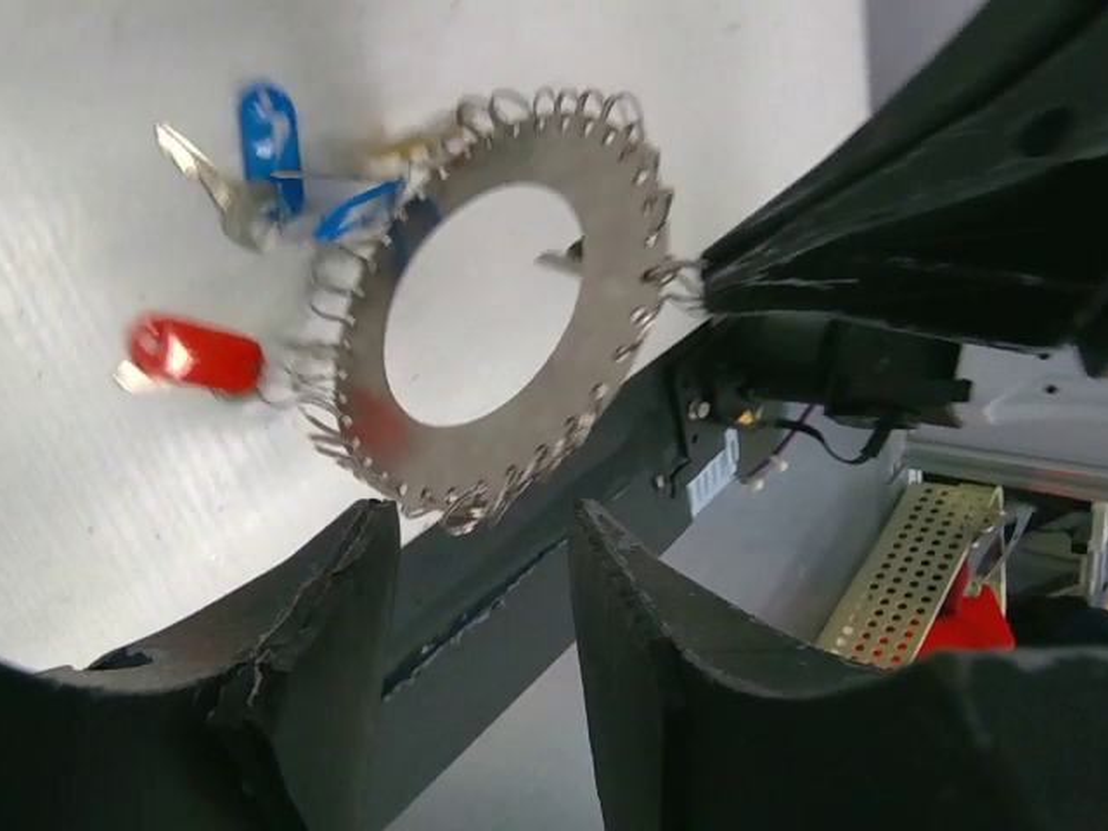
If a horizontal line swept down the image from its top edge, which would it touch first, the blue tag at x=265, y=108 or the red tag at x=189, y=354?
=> The blue tag.
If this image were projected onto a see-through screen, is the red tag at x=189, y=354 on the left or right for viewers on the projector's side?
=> Left.
